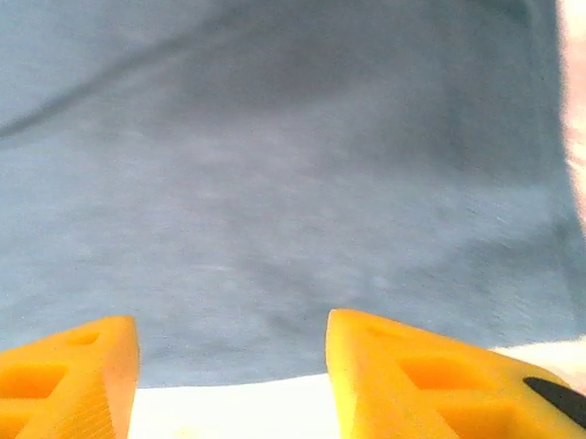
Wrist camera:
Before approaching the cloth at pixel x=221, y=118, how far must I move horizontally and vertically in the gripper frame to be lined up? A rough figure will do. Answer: 3 mm left, 27 mm up
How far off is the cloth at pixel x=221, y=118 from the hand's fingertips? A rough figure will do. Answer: 65 mm
